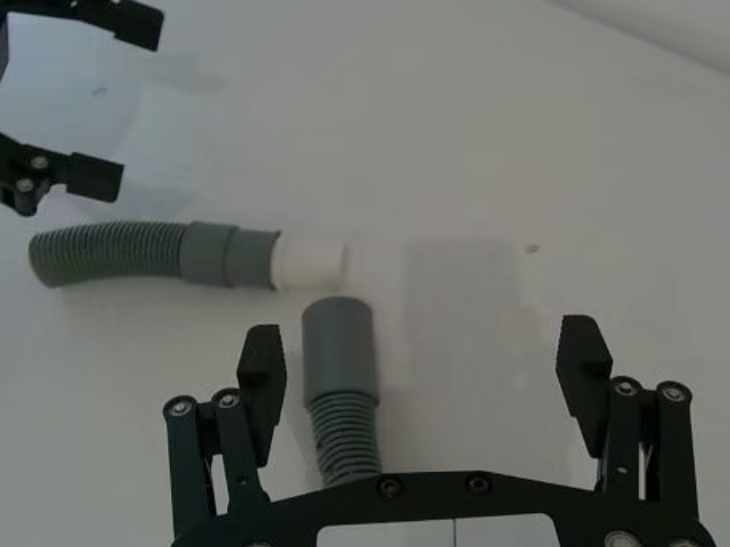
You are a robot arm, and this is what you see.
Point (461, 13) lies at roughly 0.366 m from the camera.
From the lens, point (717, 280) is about 0.261 m away.
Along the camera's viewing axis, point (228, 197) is 0.308 m out.
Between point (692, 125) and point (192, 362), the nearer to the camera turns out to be point (192, 362).
